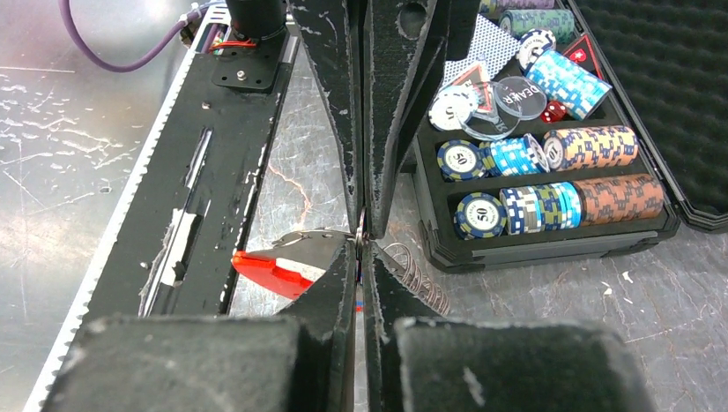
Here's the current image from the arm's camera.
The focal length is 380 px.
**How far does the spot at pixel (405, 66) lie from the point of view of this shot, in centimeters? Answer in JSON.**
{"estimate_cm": 11.2}

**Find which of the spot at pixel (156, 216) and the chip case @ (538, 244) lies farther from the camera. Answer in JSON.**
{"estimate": "spot at pixel (156, 216)"}

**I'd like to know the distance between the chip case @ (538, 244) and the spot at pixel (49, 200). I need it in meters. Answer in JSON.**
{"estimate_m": 0.449}

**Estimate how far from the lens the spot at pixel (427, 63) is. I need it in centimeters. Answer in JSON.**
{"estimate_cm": 14.2}

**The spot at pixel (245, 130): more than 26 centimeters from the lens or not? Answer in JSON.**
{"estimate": true}

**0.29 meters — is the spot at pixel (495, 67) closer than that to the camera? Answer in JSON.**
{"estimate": false}

